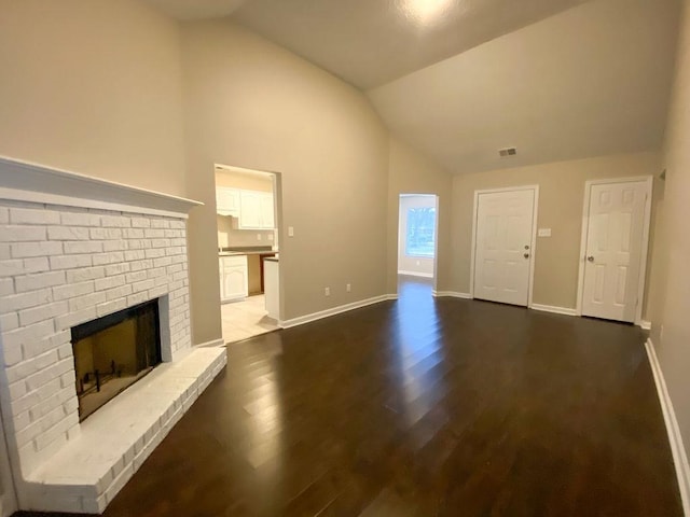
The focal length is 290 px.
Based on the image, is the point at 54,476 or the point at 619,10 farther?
the point at 619,10

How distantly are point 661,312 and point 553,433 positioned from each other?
71.9 inches

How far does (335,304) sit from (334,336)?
97cm

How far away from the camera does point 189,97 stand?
2828 millimetres

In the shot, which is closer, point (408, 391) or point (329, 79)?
point (408, 391)

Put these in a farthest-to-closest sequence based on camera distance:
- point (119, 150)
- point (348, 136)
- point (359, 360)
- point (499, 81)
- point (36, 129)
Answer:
point (348, 136) → point (499, 81) → point (359, 360) → point (119, 150) → point (36, 129)

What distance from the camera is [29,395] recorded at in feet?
4.37

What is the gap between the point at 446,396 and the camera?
2.22 m

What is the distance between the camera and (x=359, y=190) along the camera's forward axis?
15.2 ft

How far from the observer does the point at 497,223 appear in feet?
16.8

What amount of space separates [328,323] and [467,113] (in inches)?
138

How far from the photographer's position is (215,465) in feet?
5.17

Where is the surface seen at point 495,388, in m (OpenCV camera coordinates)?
(1.20, 1.04, 2.36)

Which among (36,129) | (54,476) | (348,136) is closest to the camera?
(54,476)

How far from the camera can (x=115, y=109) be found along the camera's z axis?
86.0 inches

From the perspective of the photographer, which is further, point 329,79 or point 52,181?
point 329,79

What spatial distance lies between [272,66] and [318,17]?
2.56 feet

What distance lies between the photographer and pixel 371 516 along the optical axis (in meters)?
1.29

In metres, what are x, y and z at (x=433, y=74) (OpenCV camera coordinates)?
(1.13, -2.33, 3.73)

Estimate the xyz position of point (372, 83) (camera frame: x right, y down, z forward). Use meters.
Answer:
(0.39, -2.51, 4.21)

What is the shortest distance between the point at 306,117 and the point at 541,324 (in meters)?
4.16

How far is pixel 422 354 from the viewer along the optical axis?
2.98 m

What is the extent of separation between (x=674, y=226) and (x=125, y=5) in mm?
4524
